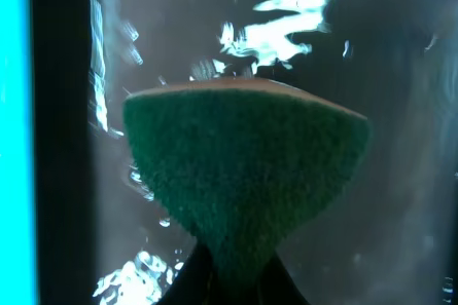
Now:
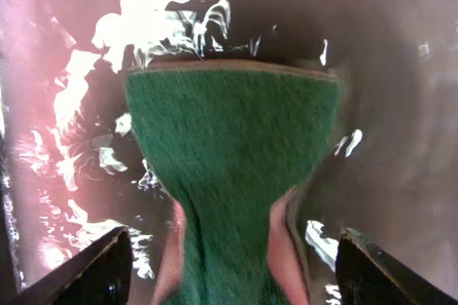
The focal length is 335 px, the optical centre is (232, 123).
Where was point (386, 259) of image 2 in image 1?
on the gripper
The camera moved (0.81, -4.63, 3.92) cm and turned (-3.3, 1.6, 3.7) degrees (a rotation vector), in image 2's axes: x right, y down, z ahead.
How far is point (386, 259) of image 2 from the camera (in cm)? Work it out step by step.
Same point in image 1: it moves with the camera, so can't triangulate
Depth by eye ≈ 7.2 cm
